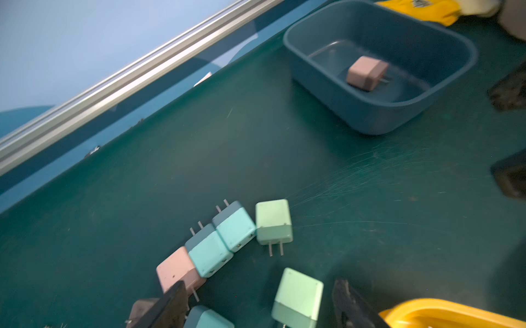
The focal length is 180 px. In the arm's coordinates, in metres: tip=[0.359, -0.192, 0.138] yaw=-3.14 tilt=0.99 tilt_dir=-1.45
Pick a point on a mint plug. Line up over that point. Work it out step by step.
Mint plug: at (299, 295)
Spot straight below the gripper: (278, 281)
Gap right in the picture ≈ 0.019 m
Gap up in the picture ≈ -0.010 m
Picture right, in the arm's axes = (cos(yaw), sin(yaw)) = (cos(-3.14), sin(-3.14)) = (-1.000, -0.002)
Picture up, in the arm's axes = (-sin(yaw), cos(yaw)) = (0.002, -1.000)
Move = gap right × picture right + gap up × picture up = 0.019 × (-1.000, -0.002) + (-0.010) × (0.002, -1.000) = (-0.019, 0.010) m
New position = tip + move = (0.359, -0.192) + (-0.019, 0.010) = (0.340, -0.182) m
Distance to move = √((-0.019)² + 0.010²) = 0.021 m
Lined up already (within 0.02 m)? 0.021 ≥ 0.02, so no
